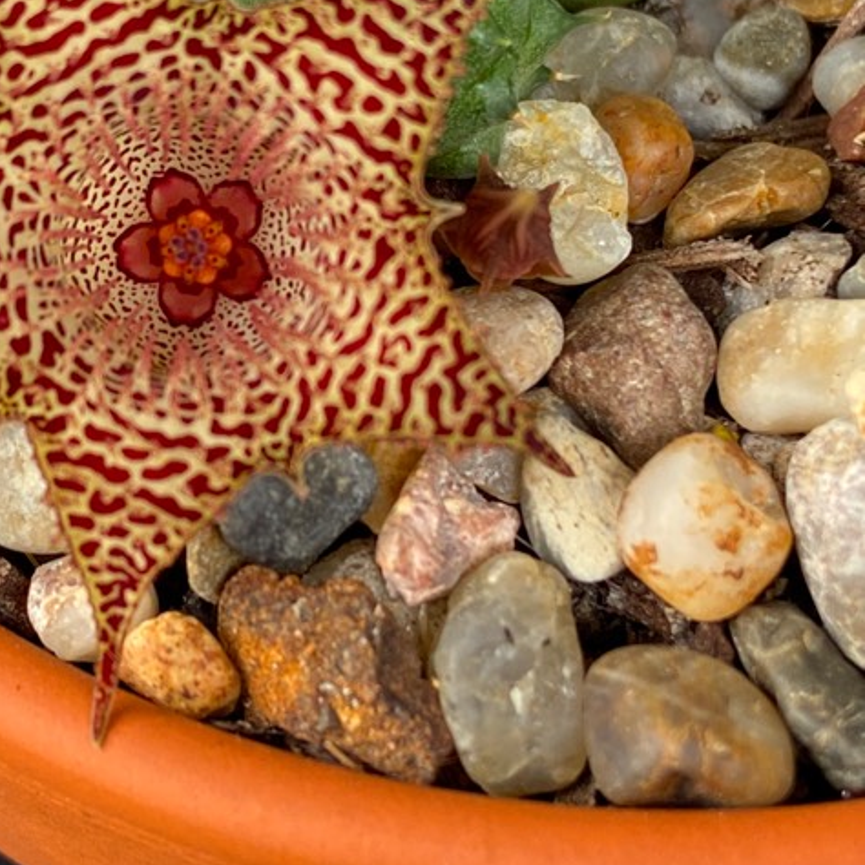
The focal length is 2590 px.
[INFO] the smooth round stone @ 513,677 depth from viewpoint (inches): 6
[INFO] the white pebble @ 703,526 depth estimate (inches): 6
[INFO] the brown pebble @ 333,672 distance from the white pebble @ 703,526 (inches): 1
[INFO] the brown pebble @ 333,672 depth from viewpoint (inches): 6
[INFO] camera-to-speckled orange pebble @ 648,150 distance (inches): 7
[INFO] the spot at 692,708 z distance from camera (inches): 6
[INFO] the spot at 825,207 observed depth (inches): 7
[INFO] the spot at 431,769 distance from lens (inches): 6
